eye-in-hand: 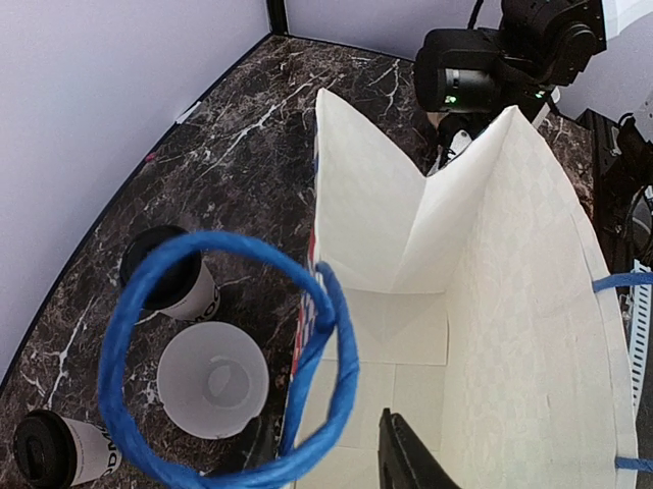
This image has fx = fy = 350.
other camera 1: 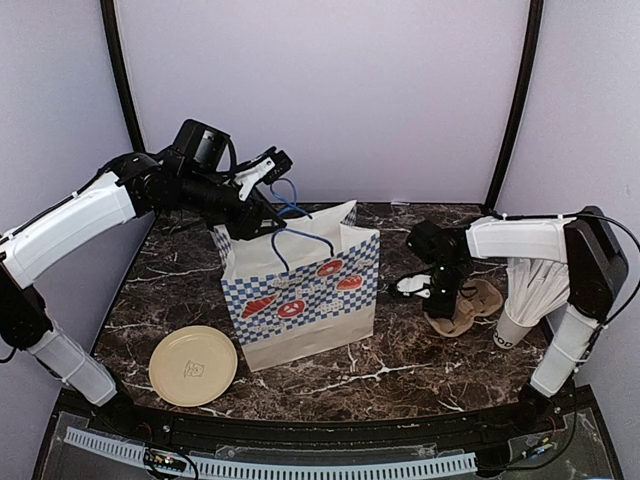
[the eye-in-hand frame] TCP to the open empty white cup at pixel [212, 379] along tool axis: 20.0 centimetres
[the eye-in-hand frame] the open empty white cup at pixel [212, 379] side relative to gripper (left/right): Left
